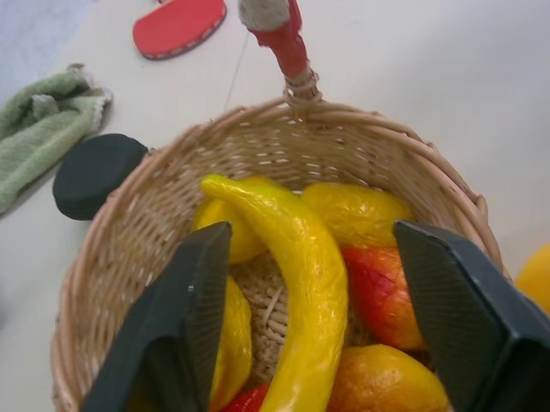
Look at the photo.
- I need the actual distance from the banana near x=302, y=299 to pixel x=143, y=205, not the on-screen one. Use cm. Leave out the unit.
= 12.7
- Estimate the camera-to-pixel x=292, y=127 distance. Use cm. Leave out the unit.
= 22.1
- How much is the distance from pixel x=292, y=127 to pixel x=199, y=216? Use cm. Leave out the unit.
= 8.9
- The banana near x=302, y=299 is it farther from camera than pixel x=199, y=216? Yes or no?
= no
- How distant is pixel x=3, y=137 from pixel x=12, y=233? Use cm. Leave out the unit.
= 13.6
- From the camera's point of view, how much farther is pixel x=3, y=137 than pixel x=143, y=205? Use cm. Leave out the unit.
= 20.8
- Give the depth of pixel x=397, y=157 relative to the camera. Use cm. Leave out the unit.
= 19.1
